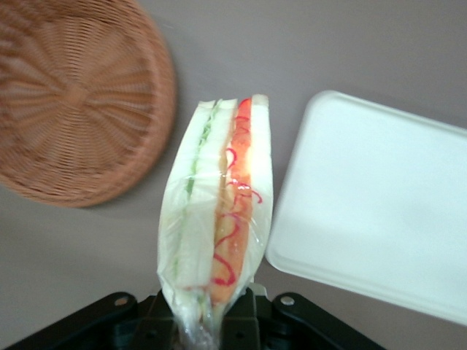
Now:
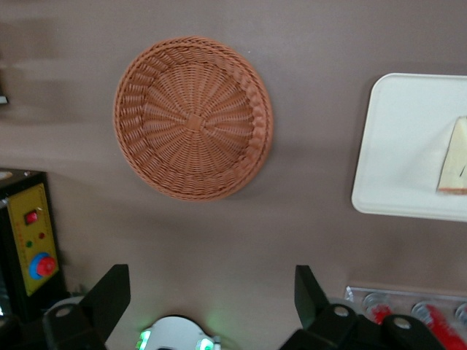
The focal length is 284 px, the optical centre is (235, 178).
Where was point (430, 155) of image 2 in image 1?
[371, 209]
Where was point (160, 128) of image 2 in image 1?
[28, 94]
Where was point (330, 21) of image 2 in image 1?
[273, 14]
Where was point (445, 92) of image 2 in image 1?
[395, 132]
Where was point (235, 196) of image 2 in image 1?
[114, 212]
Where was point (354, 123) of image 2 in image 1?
[285, 146]
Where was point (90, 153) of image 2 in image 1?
out of view
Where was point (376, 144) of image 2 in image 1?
[307, 180]
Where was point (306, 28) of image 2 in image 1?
[243, 15]
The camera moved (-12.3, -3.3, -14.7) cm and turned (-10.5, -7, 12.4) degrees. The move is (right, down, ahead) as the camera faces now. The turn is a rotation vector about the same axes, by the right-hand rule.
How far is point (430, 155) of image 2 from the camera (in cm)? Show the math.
Same point in image 1: (371, 209)
Lens distortion: small
Without the rotation = (371, 209) rotated by (10.5, 7, -12.4) degrees = (415, 121)
Shift in y = 121 - 155 = -34 px
Pixels from centre = 121 - 178 = -57 px
Depth = (focal length * move down - pixels from centre * move ahead) / shift = (284 * (-3.3) - (-57) * (-14.7)) / (-34) = (-937.2 - 837.9) / (-34) = -1775.1 / (-34) = 52.2 cm
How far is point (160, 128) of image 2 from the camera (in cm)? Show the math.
Same point in image 1: (28, 94)
Lens distortion: small
Without the rotation = (28, 94) rotated by (10.5, 7, -12.4) degrees = (49, 87)
Shift in x = 49 - 160 = -111 px
Pixels from centre = 49 - 235 = -186 px
Depth = (focal length * move right - pixels from centre * move ahead) / shift = (284 * (-12.3) - (-186) * (-14.7)) / (-111) = (-3493.2 - 2734.2) / (-111) = -6227.4 / (-111) = 56.1 cm
